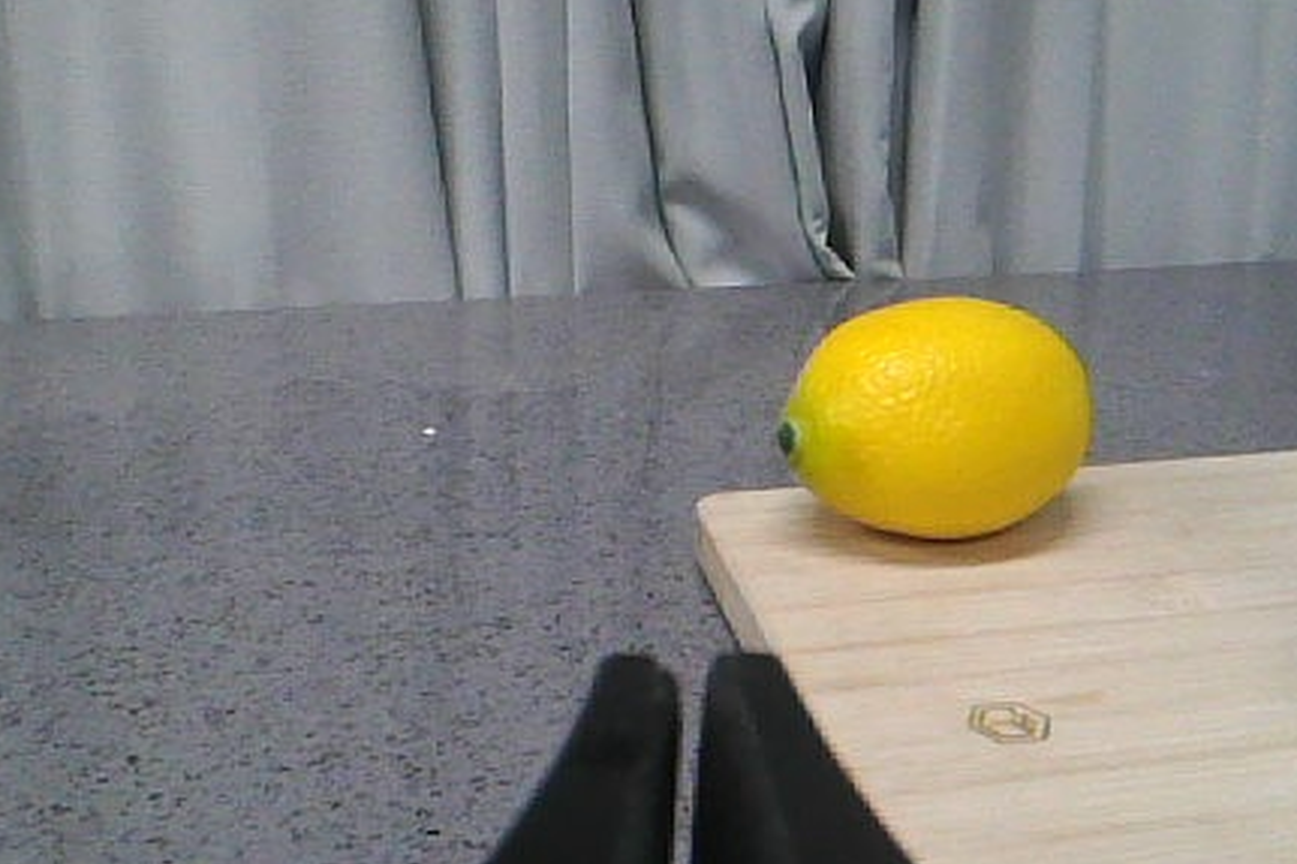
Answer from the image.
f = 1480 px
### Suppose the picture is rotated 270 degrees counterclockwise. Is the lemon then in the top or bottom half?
bottom

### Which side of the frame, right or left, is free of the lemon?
left

